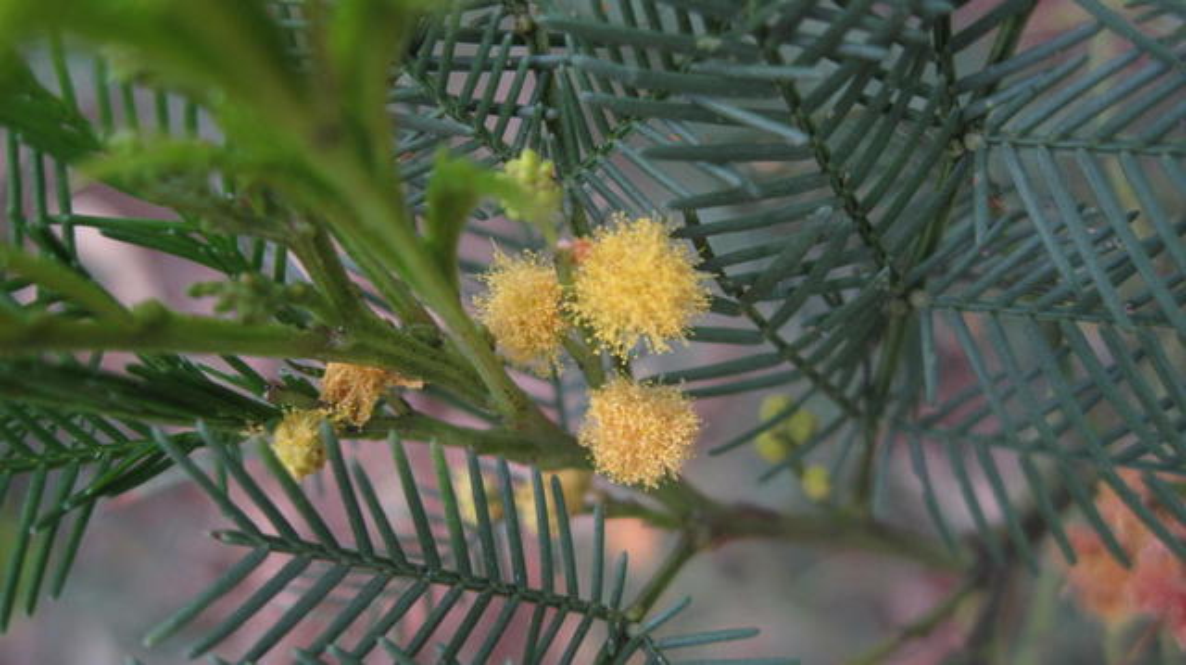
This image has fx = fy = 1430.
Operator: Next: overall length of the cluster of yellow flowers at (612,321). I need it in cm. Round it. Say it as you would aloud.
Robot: Two centimetres.
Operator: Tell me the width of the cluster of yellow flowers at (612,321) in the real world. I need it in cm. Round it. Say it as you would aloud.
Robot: One centimetre.
